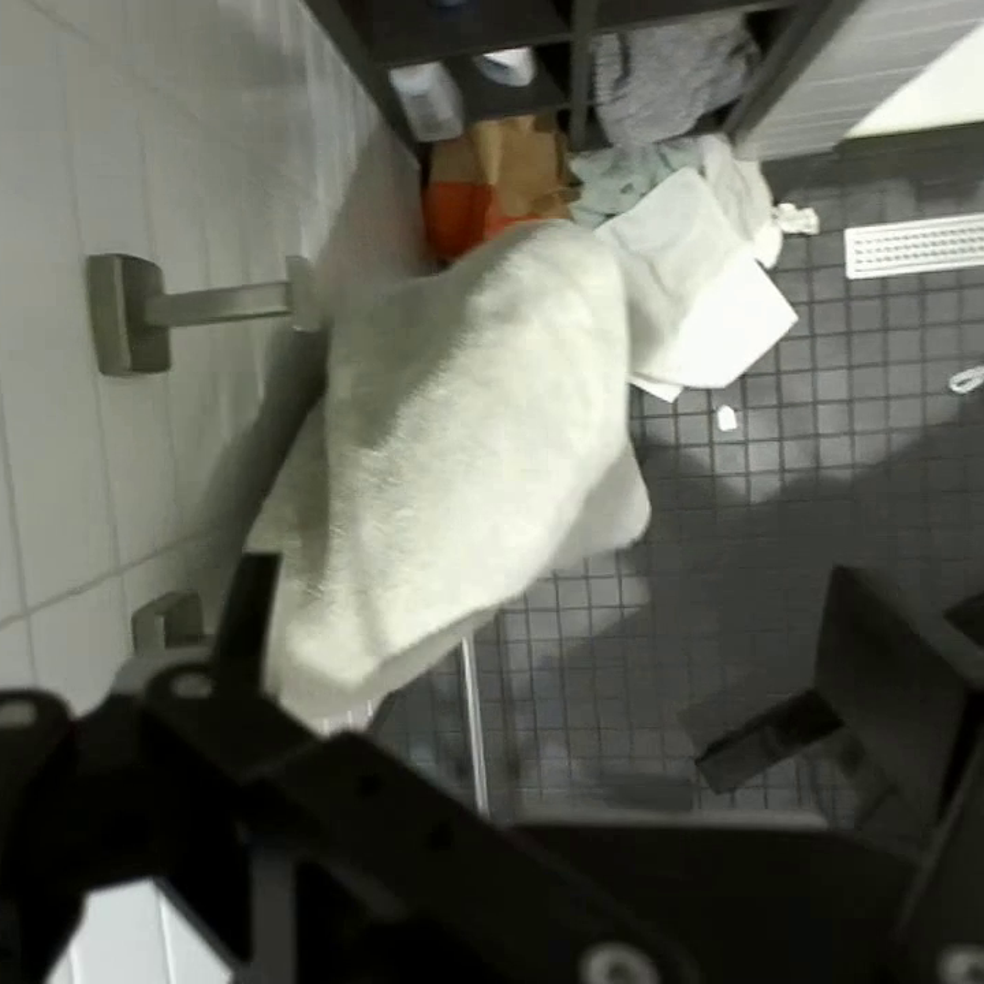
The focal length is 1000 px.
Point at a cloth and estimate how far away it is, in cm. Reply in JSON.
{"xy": [674, 66], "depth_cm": 107.8}
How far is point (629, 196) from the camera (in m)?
1.489
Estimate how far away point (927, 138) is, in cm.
141.7
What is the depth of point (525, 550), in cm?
50.3
